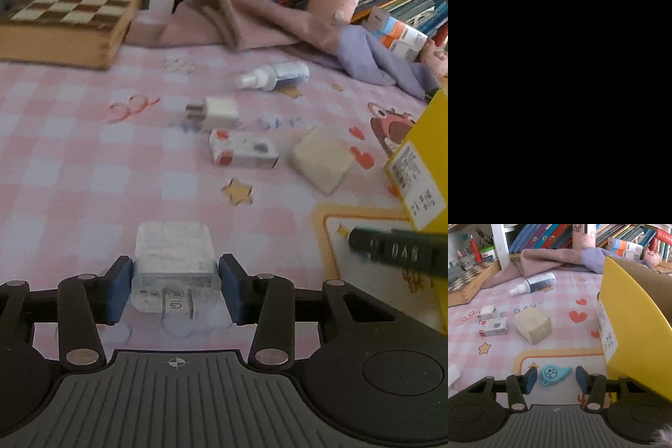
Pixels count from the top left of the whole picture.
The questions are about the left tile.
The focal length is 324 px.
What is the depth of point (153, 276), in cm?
12.8
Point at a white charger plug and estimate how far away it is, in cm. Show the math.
Pixel: (172, 266)
Opposite edges: (134, 270), (217, 270)
Apparent size = 217 − 134 = 83 px
Actual size ≈ 3.4 cm
Depth = focal length × actual size ÷ apparent size = 324 × 3.4 ÷ 83 = 13.3 cm
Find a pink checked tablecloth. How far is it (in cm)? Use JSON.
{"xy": [26, 167], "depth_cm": 22.8}
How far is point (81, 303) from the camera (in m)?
0.082
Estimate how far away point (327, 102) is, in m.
0.382
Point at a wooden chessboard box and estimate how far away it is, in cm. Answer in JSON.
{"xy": [74, 20], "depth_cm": 30.0}
